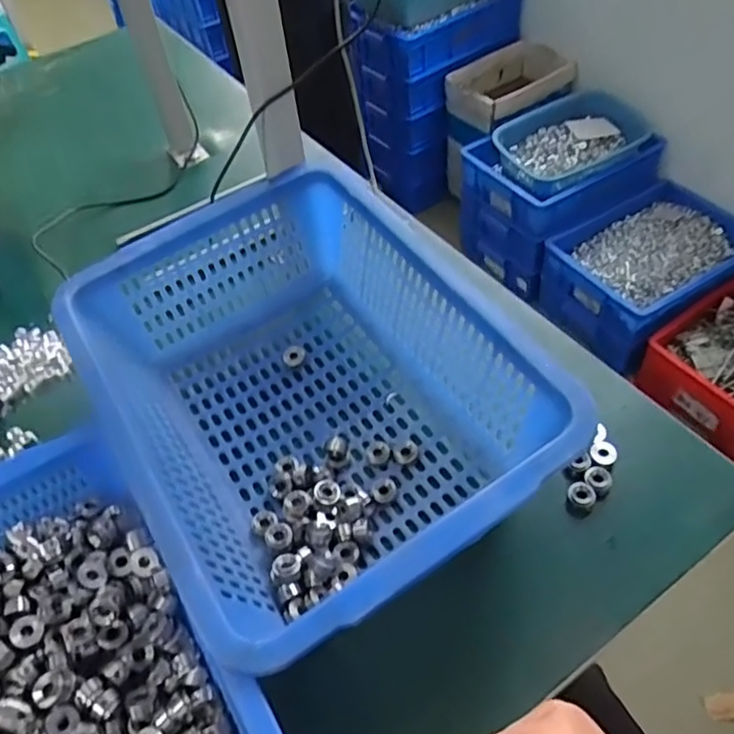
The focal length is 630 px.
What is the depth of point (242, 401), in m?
0.423
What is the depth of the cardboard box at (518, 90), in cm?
177.8
